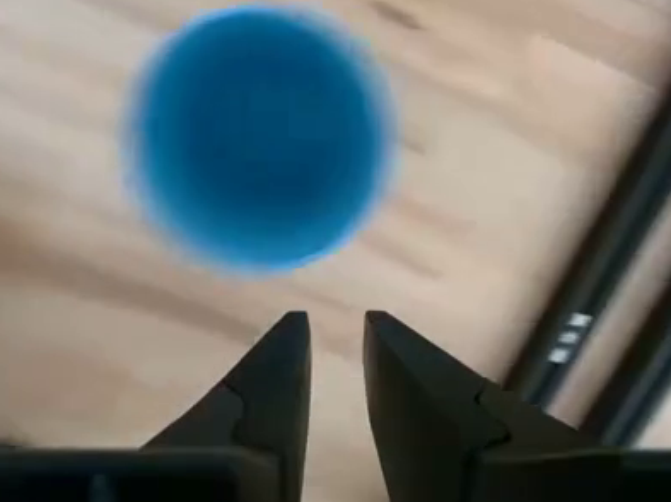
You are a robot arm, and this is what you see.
What would you say the width of the blue cup at (258, 134) is, in cm? Number only.

8.0

Depth reading at the blue cup at (258, 134), in cm? Number only.

18.9

